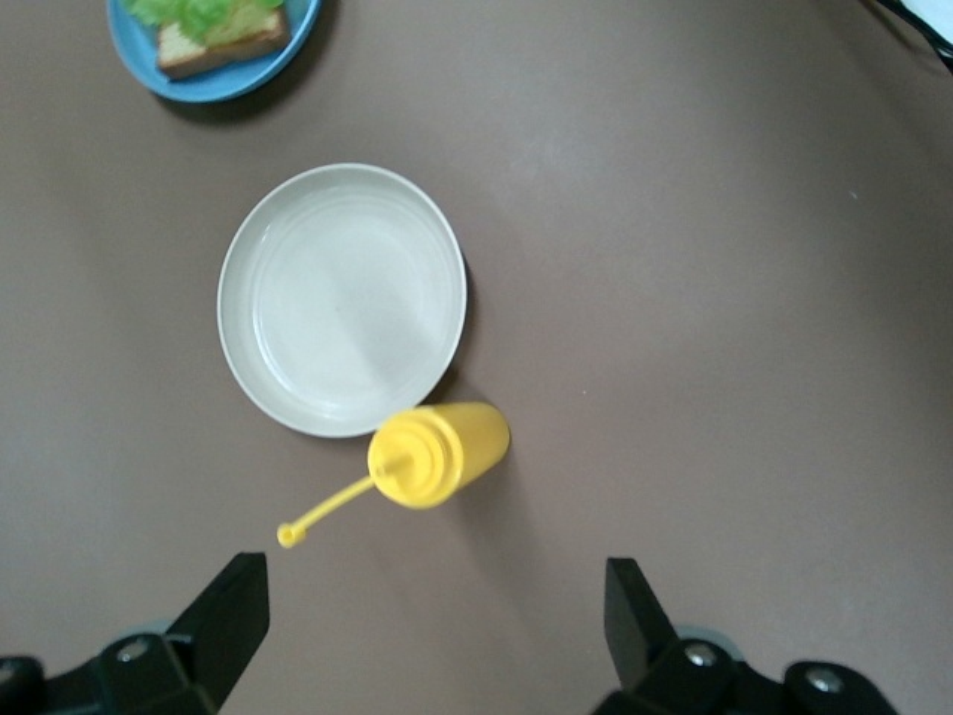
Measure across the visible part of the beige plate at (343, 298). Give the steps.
Real size ~ 20.4 cm
Opposite edges: (230, 367), (452, 230)
Apparent size = sqrt((452 - 230)**2 + (367 - 230)**2) = 261 px
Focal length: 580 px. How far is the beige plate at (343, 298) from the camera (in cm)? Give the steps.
Distance = focal length * real size / apparent size = 580 * 20.4 / 261 = 45.3 cm
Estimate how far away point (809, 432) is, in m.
0.37
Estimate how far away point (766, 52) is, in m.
0.38
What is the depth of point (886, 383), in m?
0.36
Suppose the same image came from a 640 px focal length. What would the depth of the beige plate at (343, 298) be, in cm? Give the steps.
Distance = focal length * real size / apparent size = 640 * 20.4 / 261 = 50.0 cm
